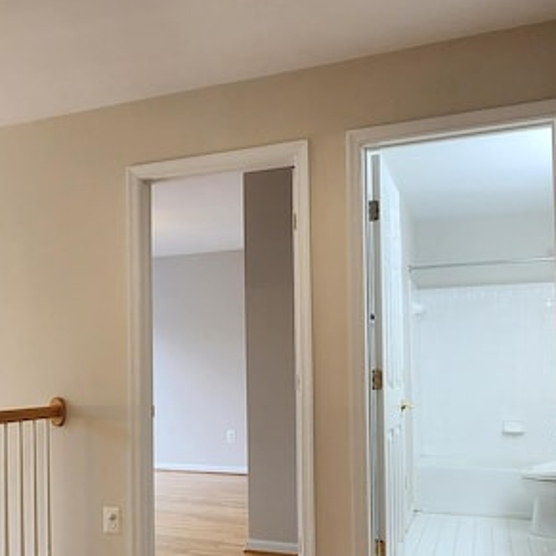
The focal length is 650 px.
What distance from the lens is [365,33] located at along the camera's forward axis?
2.57 m

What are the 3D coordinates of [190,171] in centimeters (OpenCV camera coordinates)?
(-40, -46, 293)

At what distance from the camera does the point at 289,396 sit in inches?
153

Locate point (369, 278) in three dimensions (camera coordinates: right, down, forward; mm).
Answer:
(357, 13, 2688)

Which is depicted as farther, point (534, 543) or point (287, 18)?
point (534, 543)

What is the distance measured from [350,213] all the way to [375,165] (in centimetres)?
28

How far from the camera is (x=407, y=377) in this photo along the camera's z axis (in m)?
4.17

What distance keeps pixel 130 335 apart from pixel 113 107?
42.1 inches

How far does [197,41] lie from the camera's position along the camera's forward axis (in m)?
2.55

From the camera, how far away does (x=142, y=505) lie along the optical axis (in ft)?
9.17

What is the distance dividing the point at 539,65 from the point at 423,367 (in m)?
3.33

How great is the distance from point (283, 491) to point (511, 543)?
1510 mm

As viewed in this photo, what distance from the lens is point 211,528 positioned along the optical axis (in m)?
4.38

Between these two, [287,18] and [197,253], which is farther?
[197,253]

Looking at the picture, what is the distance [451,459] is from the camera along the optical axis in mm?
5191

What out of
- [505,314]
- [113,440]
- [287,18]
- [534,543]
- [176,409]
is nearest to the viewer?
[287,18]

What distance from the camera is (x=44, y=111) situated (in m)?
3.13

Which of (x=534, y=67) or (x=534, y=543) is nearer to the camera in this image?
(x=534, y=67)

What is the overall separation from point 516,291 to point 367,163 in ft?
10.3

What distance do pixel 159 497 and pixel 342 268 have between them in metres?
3.69

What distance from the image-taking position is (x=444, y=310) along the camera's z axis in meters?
5.56

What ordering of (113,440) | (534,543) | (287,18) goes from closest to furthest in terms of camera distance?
1. (287,18)
2. (113,440)
3. (534,543)

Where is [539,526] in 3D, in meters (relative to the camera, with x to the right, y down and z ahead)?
(1.71, 1.66, 4.34)
